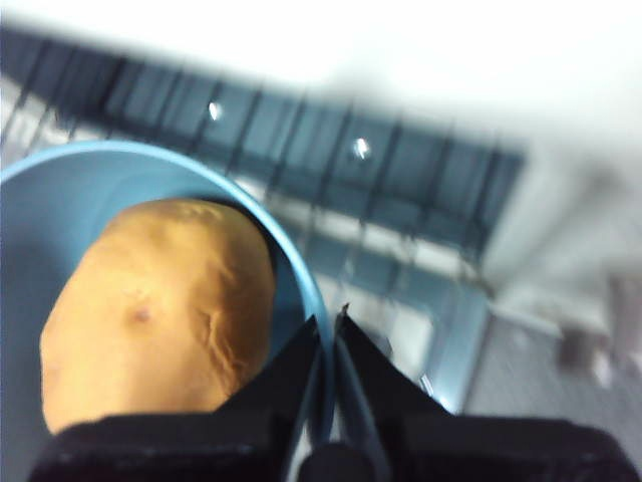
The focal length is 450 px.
(1) Tell me if the spot at pixel (448, 239) is nearer to the camera than 0.62 m. Return a boolean.
Solution: true
(2) is the spot at pixel (360, 341) nearer to camera compared to the spot at pixel (92, 198)
Return a boolean.
Solution: true
(3) Pick the farther one: the spot at pixel (110, 185) or the spot at pixel (440, 267).
Solution: The spot at pixel (440, 267) is farther.
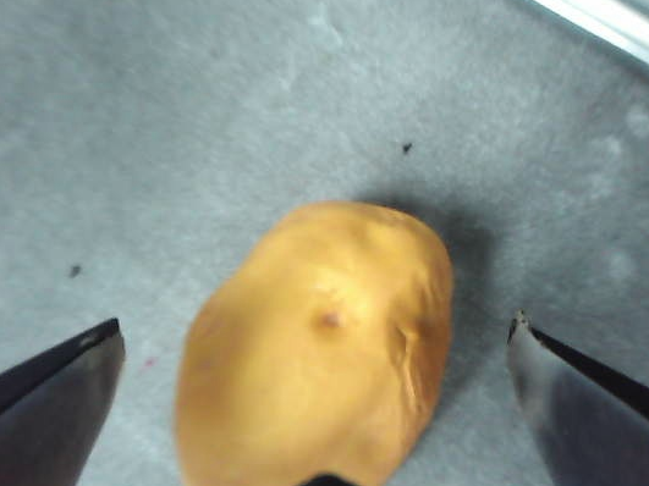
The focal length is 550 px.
(4) Tell me if the spot at pixel (406, 66) is nearer to the camera than 0.08 m. Return a boolean.
Solution: false
(5) is the spot at pixel (351, 43) nearer to camera compared to the spot at pixel (400, 301)
Return a boolean.
Solution: false
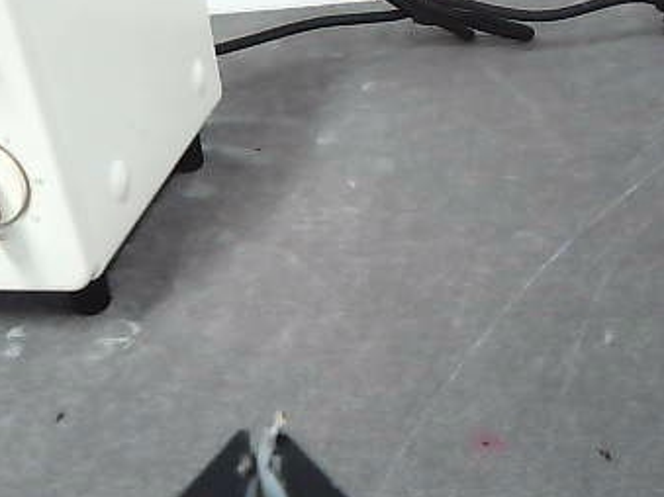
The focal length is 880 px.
(6) Tell me if the spot at pixel (273, 75) is nearer to the camera than 0.45 m. Return a boolean.
Solution: false
(7) is the spot at pixel (420, 202) nearer to camera compared to the spot at pixel (572, 437)
Return a boolean.
Solution: false
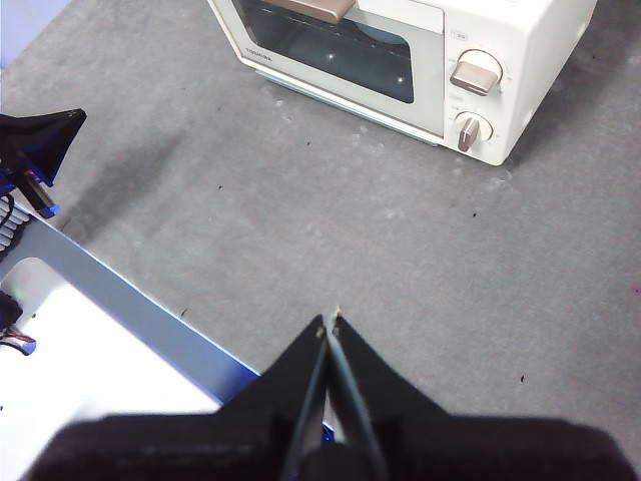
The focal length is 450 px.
(8) Tell me if the spot at pixel (41, 432) is nearer to the camera than 1 m. Return a boolean.
Solution: true
(9) is the spot at pixel (92, 138) nearer to camera compared to the spot at pixel (620, 414)
Return a boolean.
Solution: false
